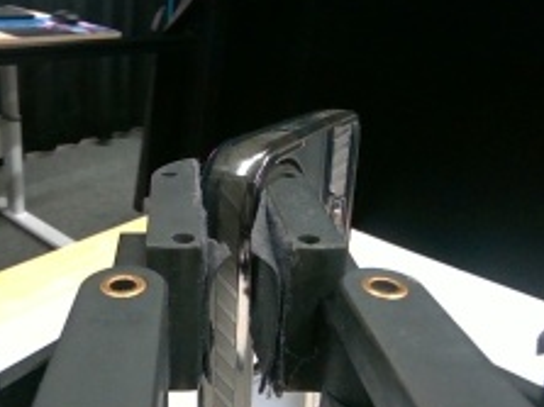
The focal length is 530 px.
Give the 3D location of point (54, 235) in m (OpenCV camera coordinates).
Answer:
(-0.733, 0.106, 1.697)

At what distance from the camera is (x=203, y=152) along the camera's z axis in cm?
162.1

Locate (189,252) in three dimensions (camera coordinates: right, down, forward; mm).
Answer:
(-13, 8, 82)

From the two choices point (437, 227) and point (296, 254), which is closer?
point (296, 254)

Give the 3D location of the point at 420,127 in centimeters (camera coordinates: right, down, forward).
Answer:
(33.0, -17.0, 127.7)

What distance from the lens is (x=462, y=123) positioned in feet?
4.006

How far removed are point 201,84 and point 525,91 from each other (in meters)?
0.814

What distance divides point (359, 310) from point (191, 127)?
157.2 centimetres

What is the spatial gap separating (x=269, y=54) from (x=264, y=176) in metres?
1.434

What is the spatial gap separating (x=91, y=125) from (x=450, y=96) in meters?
1.824

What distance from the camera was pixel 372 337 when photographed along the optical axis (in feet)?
0.229

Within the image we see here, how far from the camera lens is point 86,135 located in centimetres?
252.8

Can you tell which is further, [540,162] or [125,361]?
[540,162]

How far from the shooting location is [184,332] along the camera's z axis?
84 mm

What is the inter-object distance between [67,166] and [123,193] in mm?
373

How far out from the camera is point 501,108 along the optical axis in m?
1.171

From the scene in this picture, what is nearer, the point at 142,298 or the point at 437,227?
the point at 142,298

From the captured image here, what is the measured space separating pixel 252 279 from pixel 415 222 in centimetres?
127.3

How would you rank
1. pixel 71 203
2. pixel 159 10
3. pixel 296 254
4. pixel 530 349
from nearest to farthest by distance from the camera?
pixel 296 254
pixel 530 349
pixel 71 203
pixel 159 10

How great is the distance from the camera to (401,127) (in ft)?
4.269

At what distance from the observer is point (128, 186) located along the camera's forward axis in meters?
2.217

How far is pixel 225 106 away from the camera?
1611mm

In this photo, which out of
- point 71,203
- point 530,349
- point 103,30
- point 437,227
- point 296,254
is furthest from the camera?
point 71,203
